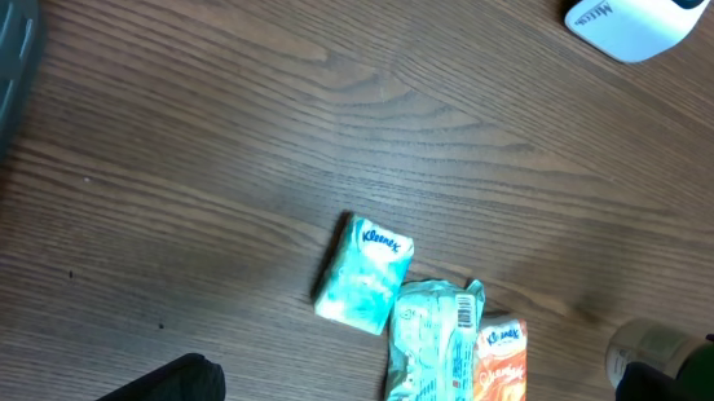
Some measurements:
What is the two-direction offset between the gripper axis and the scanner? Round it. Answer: Roughly 7 inches right and 3 inches up.
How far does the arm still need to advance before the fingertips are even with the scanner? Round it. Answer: 12 inches ahead.
